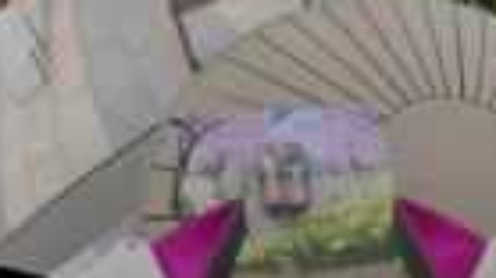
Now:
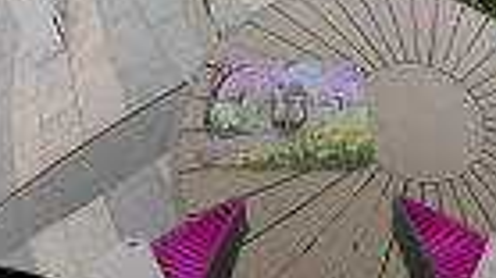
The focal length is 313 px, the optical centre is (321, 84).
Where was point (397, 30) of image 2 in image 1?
[416, 52]
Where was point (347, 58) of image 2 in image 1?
[358, 99]
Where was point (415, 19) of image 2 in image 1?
[435, 36]
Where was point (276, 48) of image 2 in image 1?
[262, 91]
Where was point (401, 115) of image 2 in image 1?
[437, 174]
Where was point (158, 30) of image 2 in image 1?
[139, 59]
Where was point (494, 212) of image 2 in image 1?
out of view
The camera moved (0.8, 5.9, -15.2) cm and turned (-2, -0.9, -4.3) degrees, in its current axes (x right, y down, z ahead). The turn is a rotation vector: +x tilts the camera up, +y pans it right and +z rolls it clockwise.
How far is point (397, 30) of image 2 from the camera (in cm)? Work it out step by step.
Match in image 1: (416, 52)
Lens distortion: small
Without the rotation = (416, 52) rotated by (2, 0.9, 4.3) degrees = (424, 48)
Disparity in x = 424 − 397 = 27 px
Pixels from centre = 424 − 321 = 103 px
Depth = (focal length × move right − pixels from centre × move ahead) / disparity = (313 × 0.8 − 103 × (-15.2)) / 27 = (250.4 − (-1565.6)) / 27 = 1816 / 27 = 67.3 cm
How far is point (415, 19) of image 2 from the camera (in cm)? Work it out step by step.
Match in image 1: (435, 36)
Lens distortion: too large to triangulate
Depth by eye ≈ 70.8 cm
